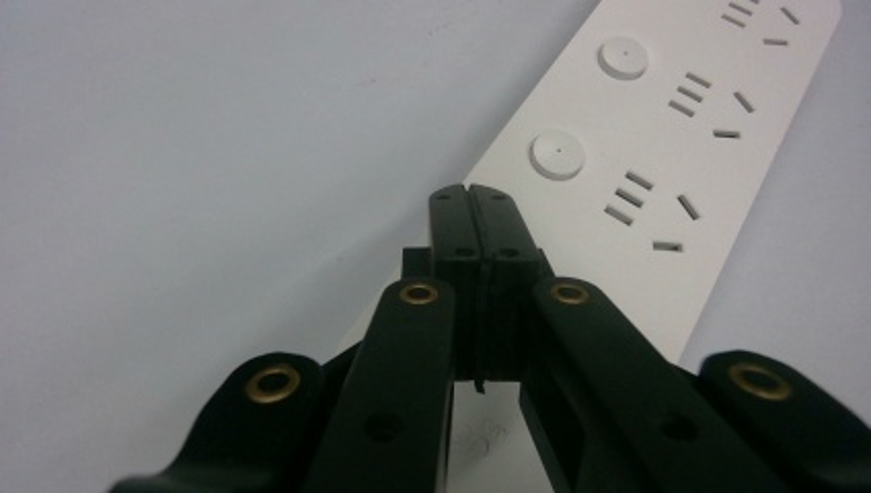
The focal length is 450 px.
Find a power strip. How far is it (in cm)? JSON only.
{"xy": [656, 132], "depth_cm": 12.9}
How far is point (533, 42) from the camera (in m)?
0.18
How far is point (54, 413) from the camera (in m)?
0.12
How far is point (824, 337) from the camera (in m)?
0.14
